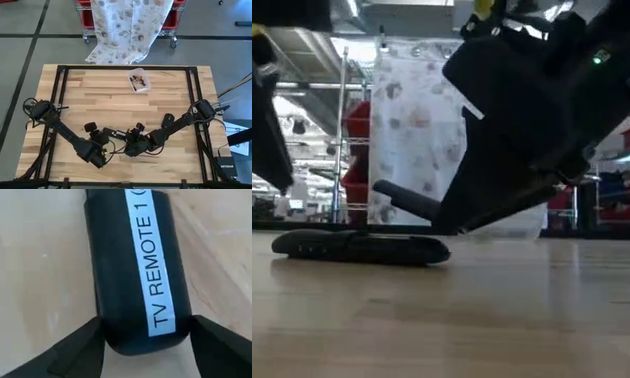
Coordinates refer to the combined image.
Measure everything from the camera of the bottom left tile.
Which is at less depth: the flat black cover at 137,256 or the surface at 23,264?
the flat black cover at 137,256
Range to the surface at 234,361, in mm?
approximately 70 mm
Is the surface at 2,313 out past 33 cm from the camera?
nope
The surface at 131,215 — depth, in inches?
approximately 4.0 in
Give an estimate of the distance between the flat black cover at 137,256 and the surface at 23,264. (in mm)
approximately 91 mm
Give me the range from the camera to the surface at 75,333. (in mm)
approximately 82 mm
